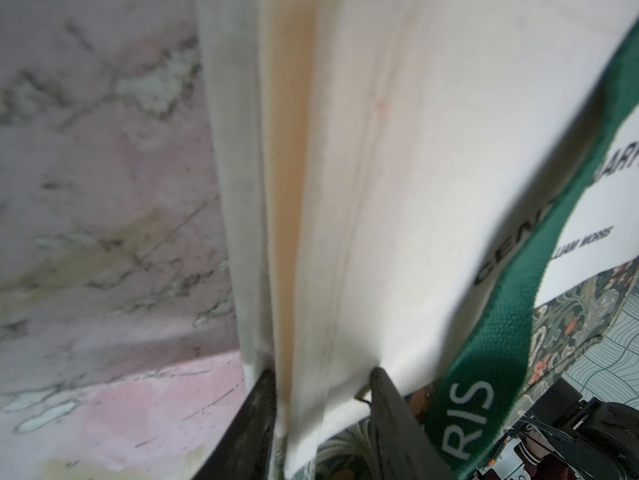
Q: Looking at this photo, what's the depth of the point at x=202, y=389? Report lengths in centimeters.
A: Looks like 10.5 centimeters.
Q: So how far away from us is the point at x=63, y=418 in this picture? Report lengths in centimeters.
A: 8.3 centimeters, roughly.
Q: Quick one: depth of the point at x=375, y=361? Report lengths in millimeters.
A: 108 millimeters or so.
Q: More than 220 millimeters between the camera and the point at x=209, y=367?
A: nope
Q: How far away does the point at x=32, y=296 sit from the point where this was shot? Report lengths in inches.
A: About 2.4 inches.
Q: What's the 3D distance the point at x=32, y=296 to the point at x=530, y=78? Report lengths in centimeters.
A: Just about 11.7 centimeters.
